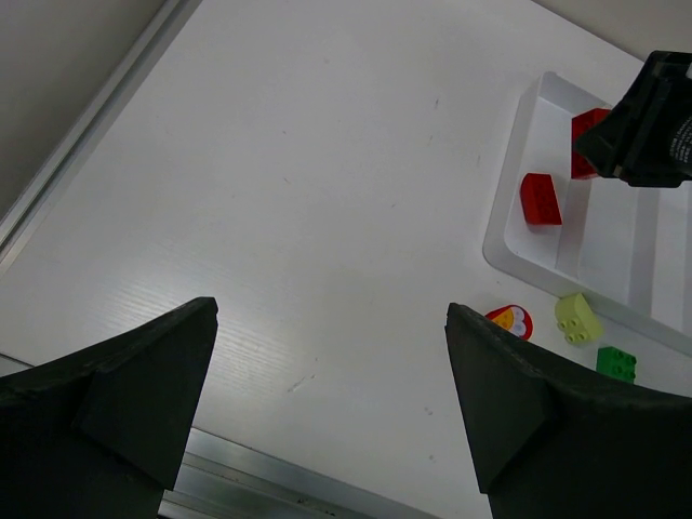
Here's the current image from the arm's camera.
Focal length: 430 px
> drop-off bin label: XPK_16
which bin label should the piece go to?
It should go to the bin labelled XPK_16.
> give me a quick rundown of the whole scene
A white tabletop with metal rails along two edges, seen between two dark gripper fingers. On the right there's a white tray with red bricks in it and a black device reaching in from the edge. A few colourful toy pieces lie on the table beside the tray.
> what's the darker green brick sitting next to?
It's next to a yellow-green brick, just outside the white tray.
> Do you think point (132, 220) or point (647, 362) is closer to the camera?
Point (132, 220) is closer to the camera.
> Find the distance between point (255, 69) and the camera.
About 46.9 centimetres from the camera.
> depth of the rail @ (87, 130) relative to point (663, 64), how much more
The gap is 10.6 centimetres.
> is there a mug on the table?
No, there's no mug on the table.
